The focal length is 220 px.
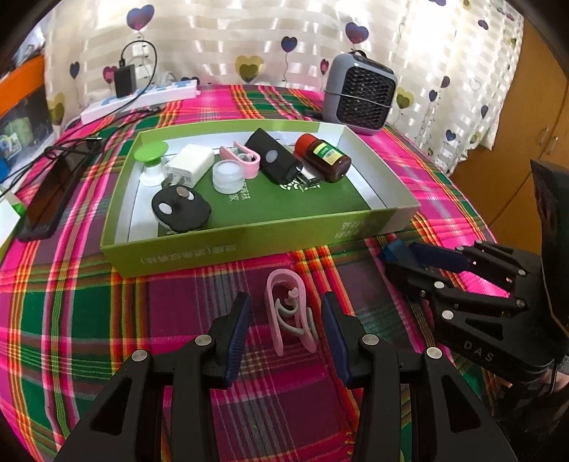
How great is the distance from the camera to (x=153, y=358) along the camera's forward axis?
66 mm

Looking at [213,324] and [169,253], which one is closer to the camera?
[213,324]

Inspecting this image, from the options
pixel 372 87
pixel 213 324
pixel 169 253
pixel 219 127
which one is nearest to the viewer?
pixel 213 324

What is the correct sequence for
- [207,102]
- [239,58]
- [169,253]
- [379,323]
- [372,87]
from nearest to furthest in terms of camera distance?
[169,253] → [379,323] → [372,87] → [207,102] → [239,58]

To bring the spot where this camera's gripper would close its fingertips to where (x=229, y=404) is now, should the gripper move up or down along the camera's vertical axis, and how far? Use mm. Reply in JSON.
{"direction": "down", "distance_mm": 50}

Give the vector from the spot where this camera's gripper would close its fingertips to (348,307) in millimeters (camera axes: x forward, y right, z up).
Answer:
(6, 43, -9)

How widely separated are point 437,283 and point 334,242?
0.08m

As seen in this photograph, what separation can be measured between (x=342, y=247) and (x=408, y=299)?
0.07m

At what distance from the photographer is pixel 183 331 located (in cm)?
10.8

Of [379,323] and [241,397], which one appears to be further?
[379,323]

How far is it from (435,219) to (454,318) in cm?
17.7

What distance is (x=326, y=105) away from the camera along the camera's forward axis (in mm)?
285

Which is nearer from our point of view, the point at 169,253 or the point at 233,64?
the point at 169,253

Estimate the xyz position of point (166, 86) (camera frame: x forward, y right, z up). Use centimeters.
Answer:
(30.7, -23.3, 30.9)

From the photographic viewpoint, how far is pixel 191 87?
0.31 meters

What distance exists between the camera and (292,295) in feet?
0.39

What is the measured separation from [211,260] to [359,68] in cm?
31.4

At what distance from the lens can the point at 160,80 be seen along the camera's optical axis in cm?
29.5

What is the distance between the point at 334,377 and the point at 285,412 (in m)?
0.04

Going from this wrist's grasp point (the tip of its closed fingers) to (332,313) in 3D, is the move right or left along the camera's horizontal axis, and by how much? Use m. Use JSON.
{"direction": "right", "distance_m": 0.023}

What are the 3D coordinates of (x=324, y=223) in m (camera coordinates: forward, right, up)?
(0.135, 0.025, 0.011)

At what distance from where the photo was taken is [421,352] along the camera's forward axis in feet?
0.40

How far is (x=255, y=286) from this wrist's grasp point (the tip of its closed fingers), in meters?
0.02

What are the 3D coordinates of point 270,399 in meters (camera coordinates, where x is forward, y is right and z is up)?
(0.094, -0.007, -0.084)

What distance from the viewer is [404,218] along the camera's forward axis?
170 mm

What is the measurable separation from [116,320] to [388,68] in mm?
439

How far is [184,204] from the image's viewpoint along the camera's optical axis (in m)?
0.14
